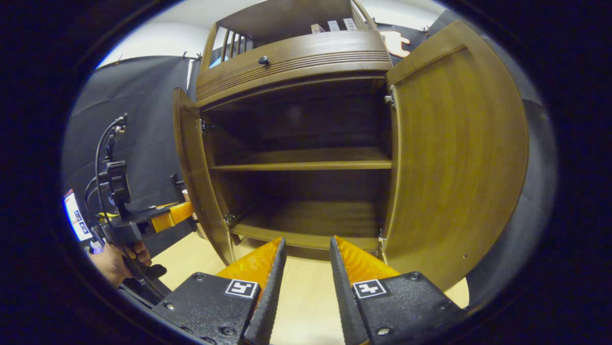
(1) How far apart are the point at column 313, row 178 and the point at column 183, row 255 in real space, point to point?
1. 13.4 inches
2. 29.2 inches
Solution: 2
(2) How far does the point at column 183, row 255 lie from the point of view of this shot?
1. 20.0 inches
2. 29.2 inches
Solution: 1
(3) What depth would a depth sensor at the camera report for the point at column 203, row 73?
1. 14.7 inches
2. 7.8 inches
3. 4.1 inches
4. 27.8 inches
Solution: 1
